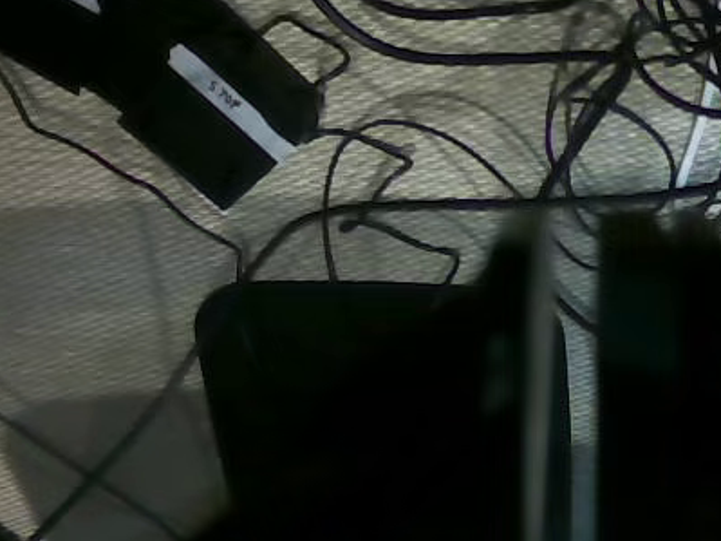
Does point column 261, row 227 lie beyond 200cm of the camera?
No
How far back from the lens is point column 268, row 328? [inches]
Approx. 32.0in
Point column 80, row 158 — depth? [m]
Approx. 0.836m
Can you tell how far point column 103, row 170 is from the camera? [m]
Approx. 0.835m
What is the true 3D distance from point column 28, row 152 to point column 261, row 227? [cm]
Approx. 18.4cm
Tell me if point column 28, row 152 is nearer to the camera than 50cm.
No
